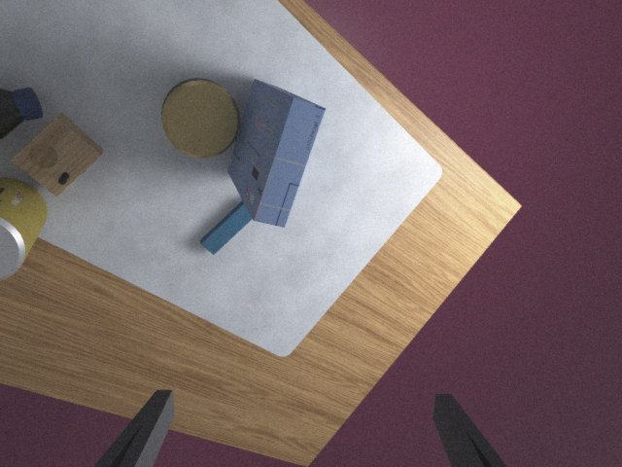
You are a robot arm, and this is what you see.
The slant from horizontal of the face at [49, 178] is 0 degrees.
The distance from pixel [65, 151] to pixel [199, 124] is 5.6 inches.
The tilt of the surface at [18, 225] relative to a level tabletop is 89 degrees.
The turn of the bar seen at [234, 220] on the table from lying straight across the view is 39 degrees.
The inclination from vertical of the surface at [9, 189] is 0 degrees.
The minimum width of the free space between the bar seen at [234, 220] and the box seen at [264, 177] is 1.0 inches.
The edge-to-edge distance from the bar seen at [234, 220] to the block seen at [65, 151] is 6.2 inches.
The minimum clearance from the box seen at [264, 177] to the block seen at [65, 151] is 5.5 inches.
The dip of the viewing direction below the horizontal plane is 60 degrees.
